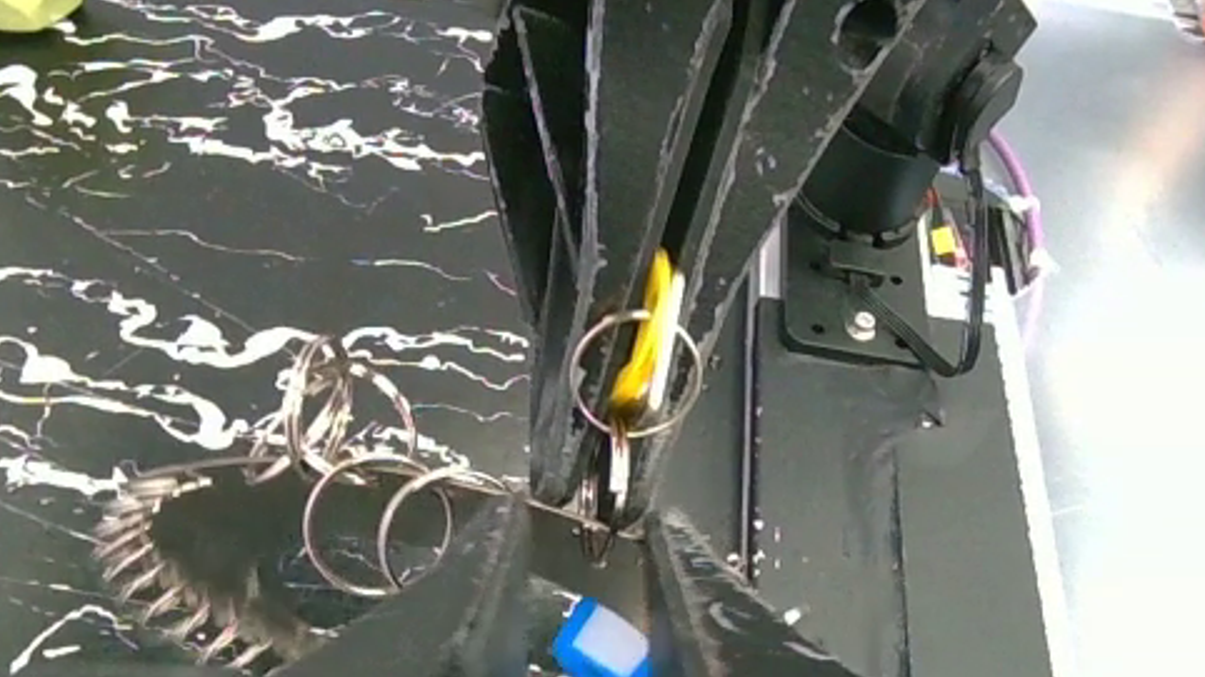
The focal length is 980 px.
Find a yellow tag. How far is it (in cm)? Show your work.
Location: (633, 385)
Opposite edges: (626, 419), (672, 271)
Size in pixels = sqrt((672 - 626)^2 + (419 - 271)^2) = 155 px
True size: about 2.2 cm
Distance = focal length * true size / size in pixels = 980 * 2.2 / 155 = 13.9 cm
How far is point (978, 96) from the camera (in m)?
0.389
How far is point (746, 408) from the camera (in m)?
0.438
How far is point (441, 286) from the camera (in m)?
0.449
